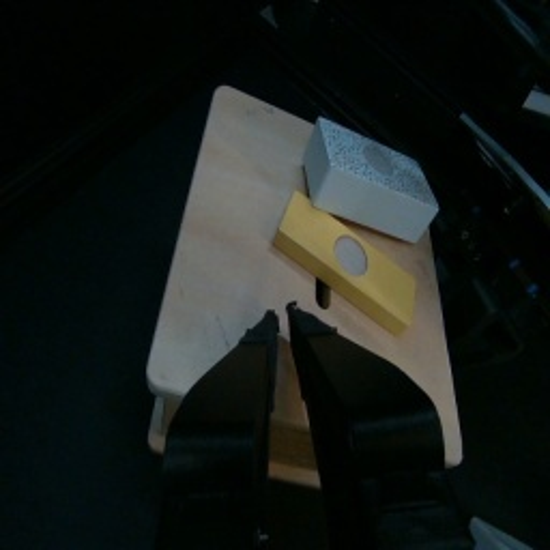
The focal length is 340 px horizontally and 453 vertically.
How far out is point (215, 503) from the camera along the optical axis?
0.069 m

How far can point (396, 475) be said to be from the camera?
71mm

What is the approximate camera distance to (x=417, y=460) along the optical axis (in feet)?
0.233

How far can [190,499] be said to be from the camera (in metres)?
0.069

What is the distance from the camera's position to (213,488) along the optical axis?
6.9cm
